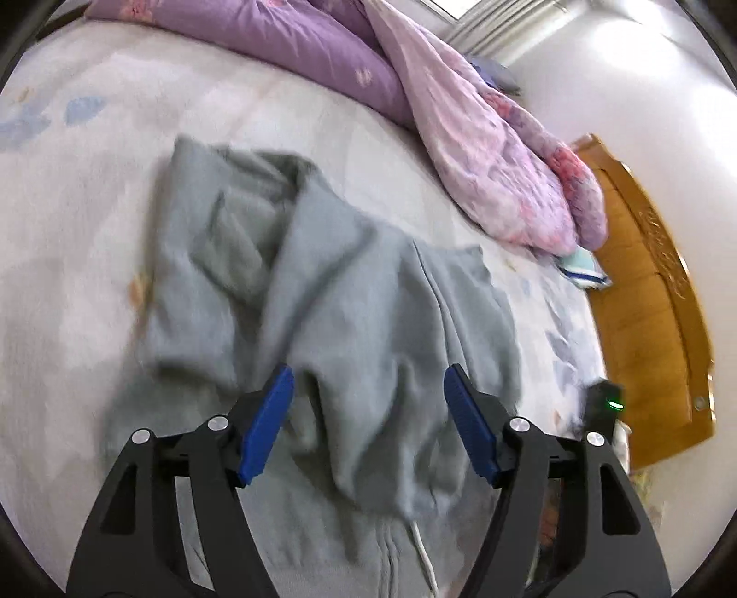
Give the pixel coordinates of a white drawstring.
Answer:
(426, 557)

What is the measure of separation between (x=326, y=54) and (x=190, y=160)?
0.35 m

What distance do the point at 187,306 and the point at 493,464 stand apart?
195 mm

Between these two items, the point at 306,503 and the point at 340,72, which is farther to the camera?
the point at 340,72

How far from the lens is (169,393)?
0.14 m

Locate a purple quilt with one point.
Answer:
(323, 51)

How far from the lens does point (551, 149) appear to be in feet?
2.07

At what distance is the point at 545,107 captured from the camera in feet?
5.32

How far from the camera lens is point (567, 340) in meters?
0.67

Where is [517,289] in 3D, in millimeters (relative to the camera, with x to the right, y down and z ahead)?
(313, -13, 537)

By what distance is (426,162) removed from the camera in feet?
1.64

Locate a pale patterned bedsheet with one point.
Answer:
[69,207]

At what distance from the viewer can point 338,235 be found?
0.23 meters

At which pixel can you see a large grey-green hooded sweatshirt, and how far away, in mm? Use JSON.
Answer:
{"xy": [323, 295], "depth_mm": 192}

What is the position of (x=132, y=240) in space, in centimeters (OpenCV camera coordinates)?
(-17.5, -4.1, 15.3)

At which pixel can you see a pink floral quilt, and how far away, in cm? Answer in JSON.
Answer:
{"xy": [484, 152], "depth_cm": 50.1}

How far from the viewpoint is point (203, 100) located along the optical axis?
9.30 inches

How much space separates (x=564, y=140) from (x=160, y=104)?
2287 mm

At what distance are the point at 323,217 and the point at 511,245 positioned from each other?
56.0 centimetres

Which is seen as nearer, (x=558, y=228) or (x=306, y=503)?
(x=306, y=503)

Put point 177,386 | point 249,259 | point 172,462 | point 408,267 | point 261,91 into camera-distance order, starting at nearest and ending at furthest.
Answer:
1. point 172,462
2. point 177,386
3. point 249,259
4. point 408,267
5. point 261,91

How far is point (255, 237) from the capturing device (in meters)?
0.21

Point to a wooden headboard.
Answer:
(654,295)
